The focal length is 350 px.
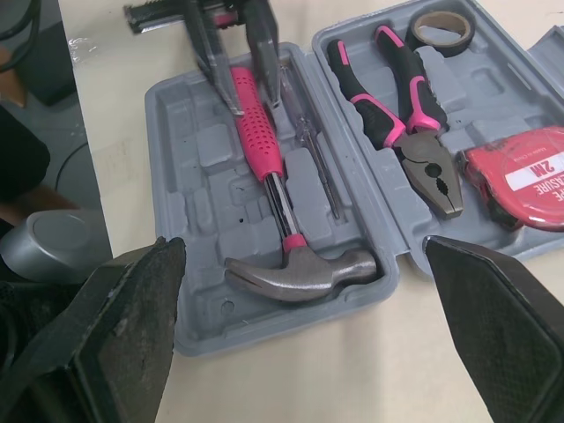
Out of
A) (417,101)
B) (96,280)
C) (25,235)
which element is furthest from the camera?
(25,235)

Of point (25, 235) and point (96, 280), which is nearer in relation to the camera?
point (96, 280)

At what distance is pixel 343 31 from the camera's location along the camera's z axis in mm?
255

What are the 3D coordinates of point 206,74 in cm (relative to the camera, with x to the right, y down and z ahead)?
(-4.3, -7.9, 19.6)

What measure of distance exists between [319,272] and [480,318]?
0.358 ft

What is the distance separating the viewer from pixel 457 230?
18.3cm

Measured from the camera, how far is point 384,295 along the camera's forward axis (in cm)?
16.4

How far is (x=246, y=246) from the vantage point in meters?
0.192

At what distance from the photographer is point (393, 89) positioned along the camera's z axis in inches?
9.19

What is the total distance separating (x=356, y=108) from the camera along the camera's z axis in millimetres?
222

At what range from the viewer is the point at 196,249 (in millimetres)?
202

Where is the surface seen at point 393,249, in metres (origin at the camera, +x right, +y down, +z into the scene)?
(0.056, 0.018, 0.175)

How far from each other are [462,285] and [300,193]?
12.8cm

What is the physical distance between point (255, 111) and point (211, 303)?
4.84 inches

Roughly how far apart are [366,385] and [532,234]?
0.111 m

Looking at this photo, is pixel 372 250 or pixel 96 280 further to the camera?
pixel 372 250

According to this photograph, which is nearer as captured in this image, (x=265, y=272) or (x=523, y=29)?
(x=265, y=272)

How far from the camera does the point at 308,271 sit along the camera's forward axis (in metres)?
0.179

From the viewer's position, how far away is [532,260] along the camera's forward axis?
175 mm

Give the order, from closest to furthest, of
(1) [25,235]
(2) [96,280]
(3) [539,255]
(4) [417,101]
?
(2) [96,280] → (3) [539,255] → (4) [417,101] → (1) [25,235]

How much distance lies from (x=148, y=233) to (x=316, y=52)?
6.72 inches

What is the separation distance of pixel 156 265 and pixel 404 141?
17.2cm

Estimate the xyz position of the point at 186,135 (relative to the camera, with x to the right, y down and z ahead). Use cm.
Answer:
(-6.9, -5.6, 24.8)
